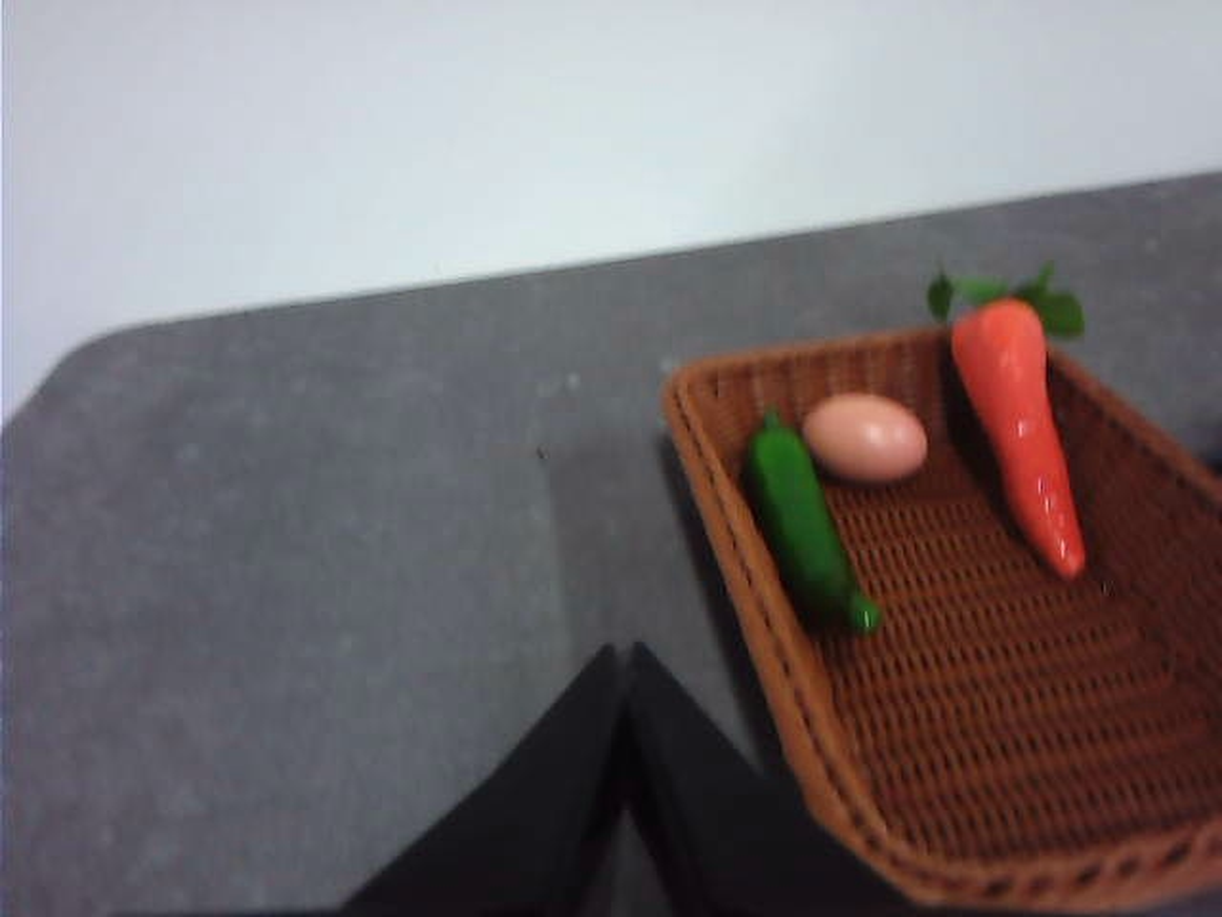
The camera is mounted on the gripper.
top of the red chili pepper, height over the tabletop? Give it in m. 0.087 m
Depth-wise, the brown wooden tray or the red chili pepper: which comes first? The brown wooden tray
